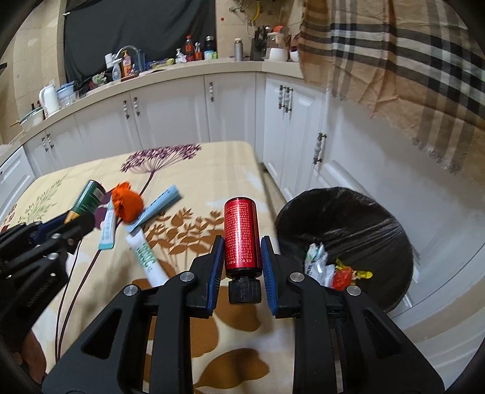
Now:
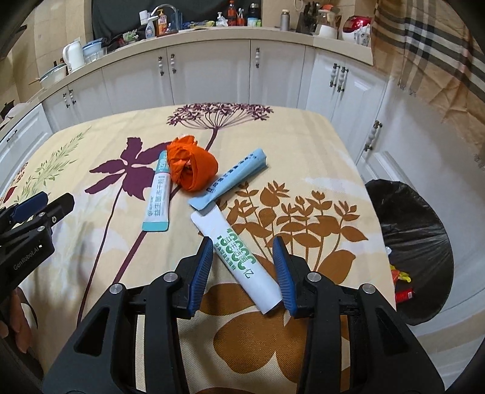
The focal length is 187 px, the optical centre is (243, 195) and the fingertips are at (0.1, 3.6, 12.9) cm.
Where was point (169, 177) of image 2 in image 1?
[115, 213]
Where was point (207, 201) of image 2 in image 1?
[134, 226]
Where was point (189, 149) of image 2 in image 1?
[120, 192]
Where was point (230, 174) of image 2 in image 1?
[150, 207]
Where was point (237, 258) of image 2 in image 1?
[145, 260]
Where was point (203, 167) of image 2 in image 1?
[130, 204]
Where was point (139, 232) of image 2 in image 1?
[97, 250]
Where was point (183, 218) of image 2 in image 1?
[122, 239]
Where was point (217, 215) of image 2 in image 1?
[140, 235]
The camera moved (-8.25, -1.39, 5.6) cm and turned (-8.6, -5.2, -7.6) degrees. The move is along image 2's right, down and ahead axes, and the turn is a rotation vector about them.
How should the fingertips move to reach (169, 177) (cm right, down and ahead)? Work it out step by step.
Match in image 1: (115, 213)
Lens distortion: too large to triangulate
Estimated depth ≈ 16.8 cm
Right of the camera ≈ -7.0 cm
Down from the camera ≈ -1.7 cm
Offset = (right, down, depth) - fingertips = (-7.0, -1.7, 16.8) - (0.1, 3.6, 12.9) = (-7.1, -5.3, 3.9) cm
Between the fingers? no
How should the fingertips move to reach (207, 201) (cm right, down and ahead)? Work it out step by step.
Match in image 1: (134, 226)
Lens distortion: too large to triangulate
Estimated depth ≈ 14.8 cm
Right of the camera = (x - centre x) × depth / focal length = (207 - 243) × 14.8 / 187 = -2.8 cm
Down from the camera = (y - centre y) × depth / focal length = (201 - 195) × 14.8 / 187 = 0.5 cm
Offset = (right, down, depth) - fingertips = (-2.8, 0.5, 14.8) - (0.1, 3.6, 12.9) = (-2.9, -3.1, 1.9) cm
Between the fingers? no
